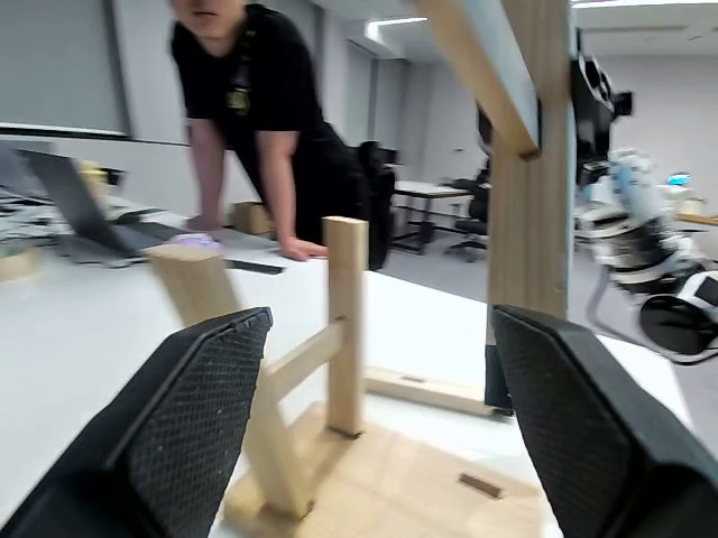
[request] I'd like the distance from the camera to the spot at pixel (411, 473).
[reply] 0.305 meters.
[request] The spot at pixel (265, 249) farther than the spot at pixel (659, 226) by?
[reply] 0.684 meters.
[request] Find the distance between the spot at pixel (659, 226) and the spot at pixel (189, 397).
[reply] 0.376 meters.
[request] Order the spot at pixel (172, 451) and the spot at pixel (643, 254) by distance to the camera: which is closest?
[reply] The spot at pixel (172, 451).
[request] Which of the spot at pixel (411, 512) and the spot at pixel (189, 397) is at the greater distance from the camera?
[reply] The spot at pixel (411, 512).
